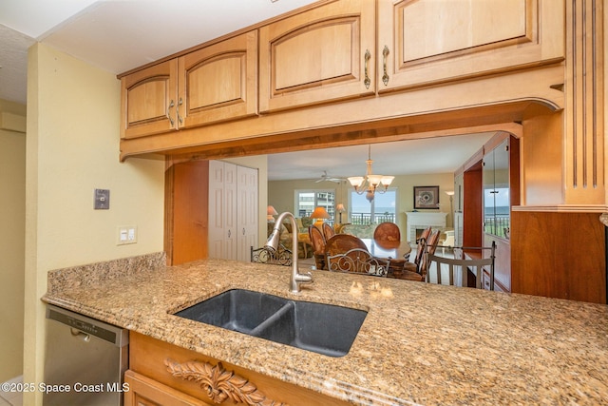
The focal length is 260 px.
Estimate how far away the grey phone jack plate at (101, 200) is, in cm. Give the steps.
Opposite edges: (101, 188), (101, 210)
True size: about 12.2 cm
Size in pixels = 210 - 188 = 22 px
Depth = focal length * true size / size in pixels = 260 * 12.2 / 22 = 144.2 cm
